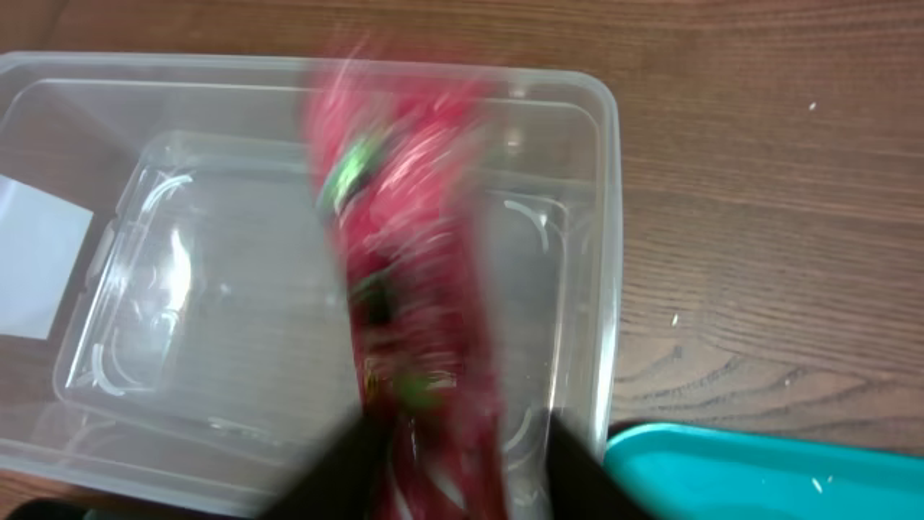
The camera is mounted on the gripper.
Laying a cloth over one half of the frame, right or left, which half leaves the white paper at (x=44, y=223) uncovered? right
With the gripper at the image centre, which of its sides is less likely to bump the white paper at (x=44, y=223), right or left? right
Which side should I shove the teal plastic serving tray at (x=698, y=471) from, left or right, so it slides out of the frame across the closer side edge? left
